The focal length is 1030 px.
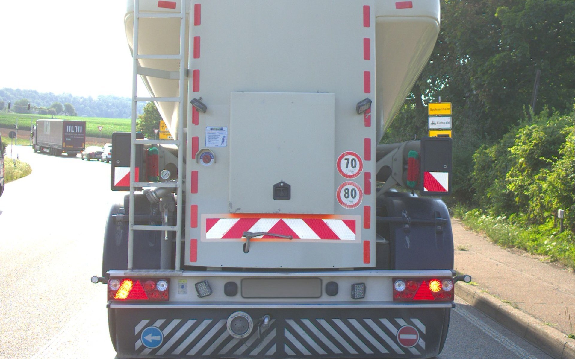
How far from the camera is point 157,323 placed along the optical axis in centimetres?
712

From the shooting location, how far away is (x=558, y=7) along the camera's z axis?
25.5m

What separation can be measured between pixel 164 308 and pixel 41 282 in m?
5.75

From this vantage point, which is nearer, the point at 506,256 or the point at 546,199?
the point at 506,256

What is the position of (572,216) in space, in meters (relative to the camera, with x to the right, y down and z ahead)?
(4.46, 0.63, 15.98)

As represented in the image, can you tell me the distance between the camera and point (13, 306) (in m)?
10.4

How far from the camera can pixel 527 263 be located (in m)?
14.5

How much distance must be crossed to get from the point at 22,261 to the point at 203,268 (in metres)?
8.15

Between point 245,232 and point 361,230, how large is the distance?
0.80 metres

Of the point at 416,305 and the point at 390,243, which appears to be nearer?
the point at 416,305

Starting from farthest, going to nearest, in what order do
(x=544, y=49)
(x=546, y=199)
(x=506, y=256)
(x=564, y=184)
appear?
(x=544, y=49), (x=546, y=199), (x=564, y=184), (x=506, y=256)

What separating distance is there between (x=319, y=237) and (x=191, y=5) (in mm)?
1881

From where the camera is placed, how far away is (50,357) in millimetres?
7885

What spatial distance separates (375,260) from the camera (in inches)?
281

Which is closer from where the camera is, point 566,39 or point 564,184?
point 564,184

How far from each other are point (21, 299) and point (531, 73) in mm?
19377

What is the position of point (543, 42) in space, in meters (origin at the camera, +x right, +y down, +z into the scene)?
(7.07, -3.62, 28.09)

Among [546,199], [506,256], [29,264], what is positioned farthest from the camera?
[546,199]

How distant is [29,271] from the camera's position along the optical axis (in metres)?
13.5

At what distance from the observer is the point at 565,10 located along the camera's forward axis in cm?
2530

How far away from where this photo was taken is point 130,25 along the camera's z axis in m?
7.83

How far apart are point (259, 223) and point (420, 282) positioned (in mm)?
1184

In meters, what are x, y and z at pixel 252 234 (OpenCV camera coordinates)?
(-0.23, 0.40, 7.04)
